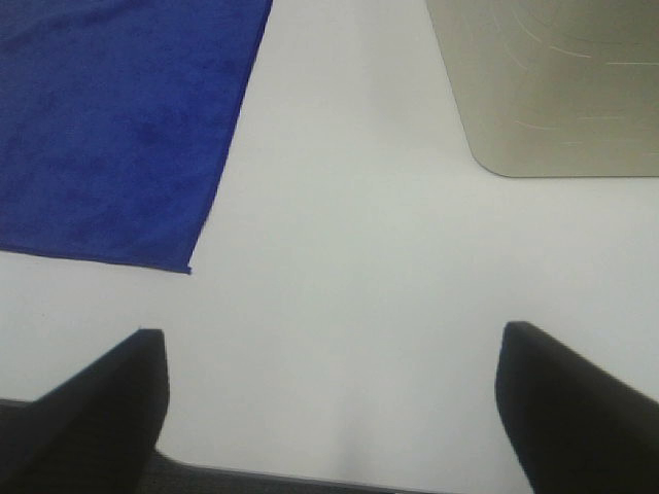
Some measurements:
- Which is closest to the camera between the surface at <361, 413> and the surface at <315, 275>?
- the surface at <361, 413>
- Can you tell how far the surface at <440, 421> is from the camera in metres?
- 0.313 m
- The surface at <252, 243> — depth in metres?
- 0.373 m
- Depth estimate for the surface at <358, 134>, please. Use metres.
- 0.437 m
